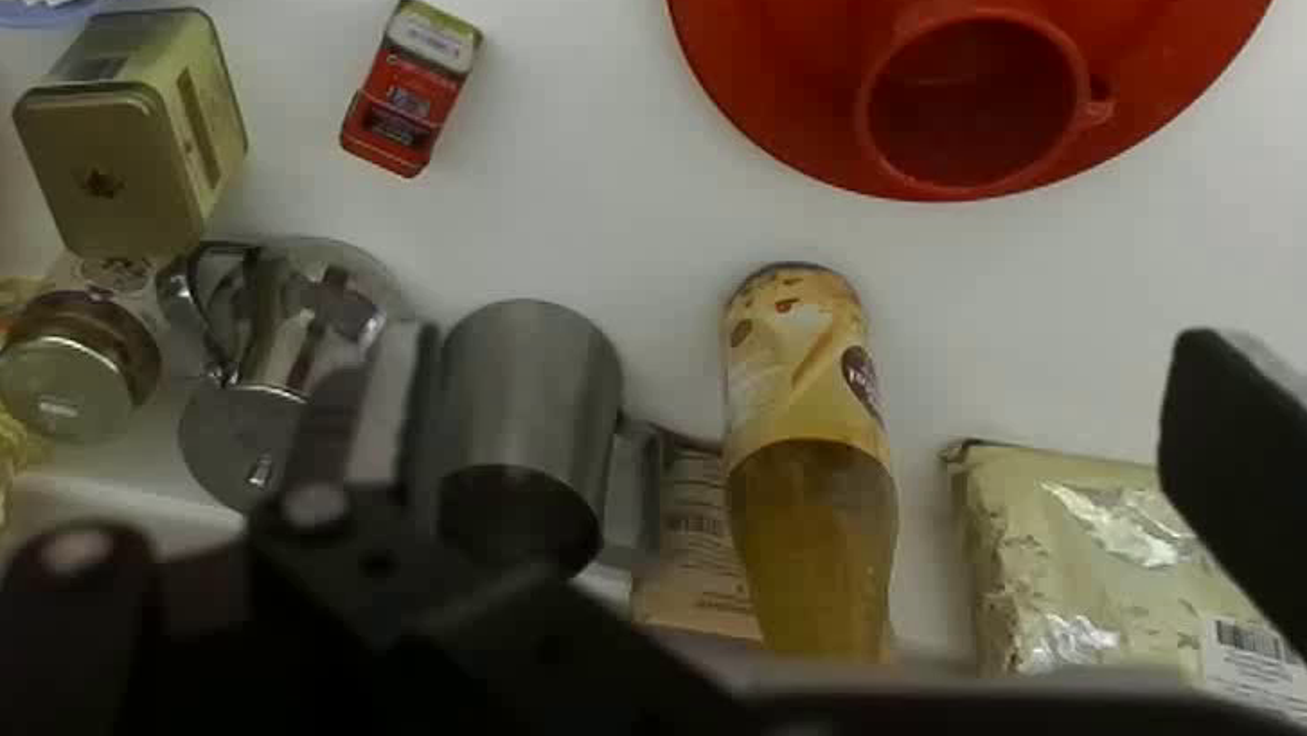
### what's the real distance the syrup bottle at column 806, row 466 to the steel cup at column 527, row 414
approx 16 centimeters

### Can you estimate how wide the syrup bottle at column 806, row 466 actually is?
Probably around 7 centimeters.

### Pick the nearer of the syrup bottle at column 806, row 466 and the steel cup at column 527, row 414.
Pretty sure it's the syrup bottle.

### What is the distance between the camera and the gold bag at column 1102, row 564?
70 centimeters or so.

